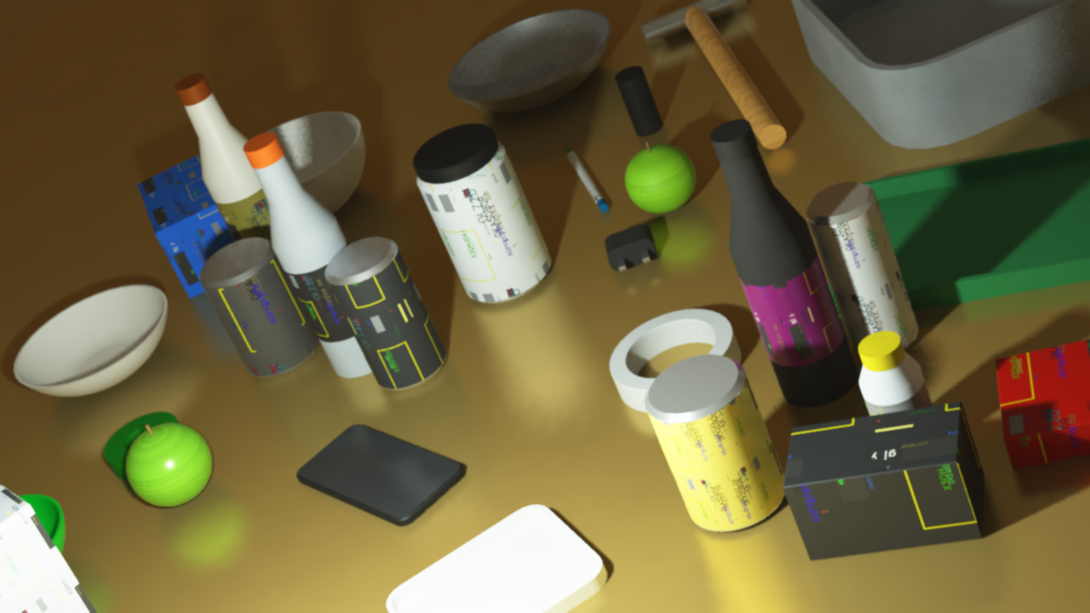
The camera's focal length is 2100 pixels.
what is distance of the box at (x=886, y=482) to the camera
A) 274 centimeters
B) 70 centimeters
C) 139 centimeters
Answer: C
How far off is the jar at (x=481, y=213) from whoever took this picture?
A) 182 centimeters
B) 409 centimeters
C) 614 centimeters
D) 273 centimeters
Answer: A
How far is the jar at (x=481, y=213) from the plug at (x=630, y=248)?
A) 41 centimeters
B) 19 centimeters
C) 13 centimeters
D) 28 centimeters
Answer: C
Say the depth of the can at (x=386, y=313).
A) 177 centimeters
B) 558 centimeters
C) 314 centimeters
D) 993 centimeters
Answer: A
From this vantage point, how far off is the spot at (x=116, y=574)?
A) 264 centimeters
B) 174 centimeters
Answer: B
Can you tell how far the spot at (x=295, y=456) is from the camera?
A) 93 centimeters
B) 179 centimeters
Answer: B
